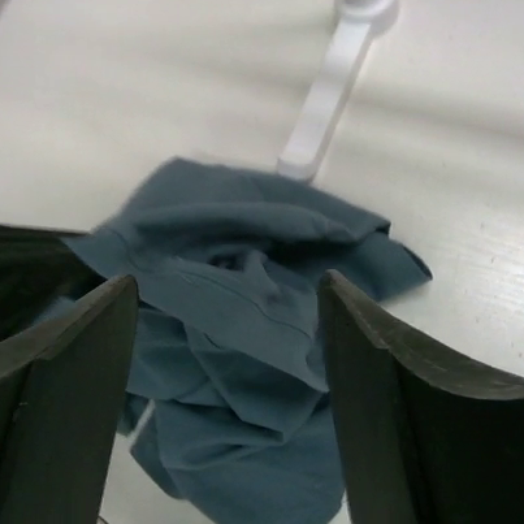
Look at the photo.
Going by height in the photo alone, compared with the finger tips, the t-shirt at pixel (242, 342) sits lower.
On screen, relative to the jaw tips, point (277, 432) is lower.
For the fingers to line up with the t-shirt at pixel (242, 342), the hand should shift 0.004 m to the right.
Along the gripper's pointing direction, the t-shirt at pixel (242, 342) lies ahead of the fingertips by 0.041 m.
